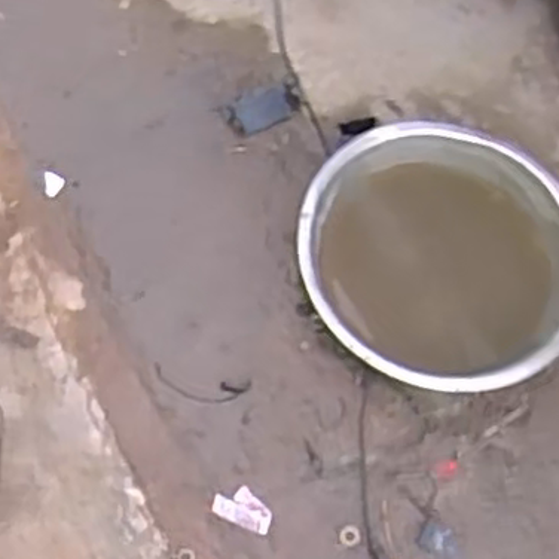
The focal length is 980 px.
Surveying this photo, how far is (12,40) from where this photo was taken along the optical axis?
145.7cm

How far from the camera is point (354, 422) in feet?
4.15

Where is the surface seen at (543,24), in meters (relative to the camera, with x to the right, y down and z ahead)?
(0.396, -0.382, 1.456)

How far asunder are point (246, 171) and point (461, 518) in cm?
55.5

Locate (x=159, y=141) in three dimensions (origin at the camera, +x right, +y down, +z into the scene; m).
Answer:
(-0.175, -0.200, 1.409)

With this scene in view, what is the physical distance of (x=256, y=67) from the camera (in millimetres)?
1451

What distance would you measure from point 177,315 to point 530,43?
659 mm

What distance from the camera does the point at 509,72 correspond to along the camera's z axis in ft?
4.74

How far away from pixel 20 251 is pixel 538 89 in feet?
2.57

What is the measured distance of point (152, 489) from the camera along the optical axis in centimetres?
122.9

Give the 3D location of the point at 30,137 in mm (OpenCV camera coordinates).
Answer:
(-363, -207, 1403)

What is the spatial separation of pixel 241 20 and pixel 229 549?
2.535ft

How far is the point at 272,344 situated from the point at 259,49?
460 millimetres

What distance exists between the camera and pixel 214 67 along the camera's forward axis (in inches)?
57.05

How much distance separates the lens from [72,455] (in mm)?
1217

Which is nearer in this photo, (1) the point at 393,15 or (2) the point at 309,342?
(2) the point at 309,342

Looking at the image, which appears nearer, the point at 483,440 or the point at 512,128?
the point at 483,440

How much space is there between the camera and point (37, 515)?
3.809 feet

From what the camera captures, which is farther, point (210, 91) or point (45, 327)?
point (210, 91)

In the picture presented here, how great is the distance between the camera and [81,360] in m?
1.28

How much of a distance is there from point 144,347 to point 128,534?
9.57 inches
